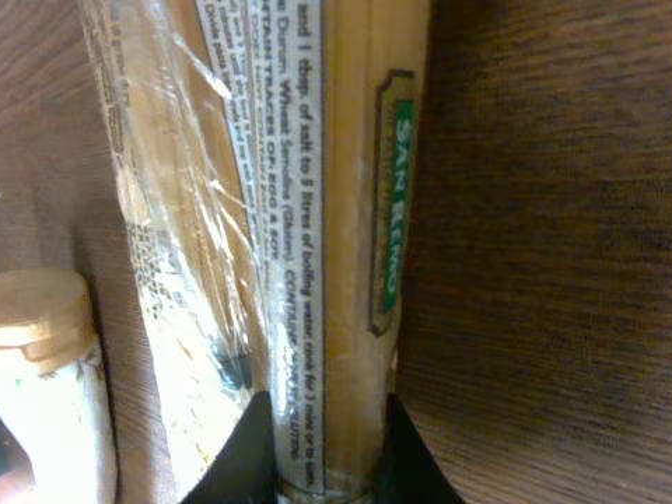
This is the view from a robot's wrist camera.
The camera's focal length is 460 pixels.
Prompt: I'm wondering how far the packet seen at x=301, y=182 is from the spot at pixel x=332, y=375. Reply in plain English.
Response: Measured in 3D, the distance from the spot at pixel x=332, y=375 to the packet seen at x=301, y=182 is 1.1 inches.

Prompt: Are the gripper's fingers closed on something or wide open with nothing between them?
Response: The dark fingertips look partly open, with a packet between them.

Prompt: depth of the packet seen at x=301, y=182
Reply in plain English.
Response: Looking through the camera, the packet seen at x=301, y=182 is about 2.2 inches away.

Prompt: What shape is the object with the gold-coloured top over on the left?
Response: It looks roughly cylindrical, with a rounded top.

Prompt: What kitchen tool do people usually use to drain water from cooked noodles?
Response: A colander

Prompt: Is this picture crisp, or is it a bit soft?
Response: It's a bit soft and grainy, though some of the larger printed text can still be read.

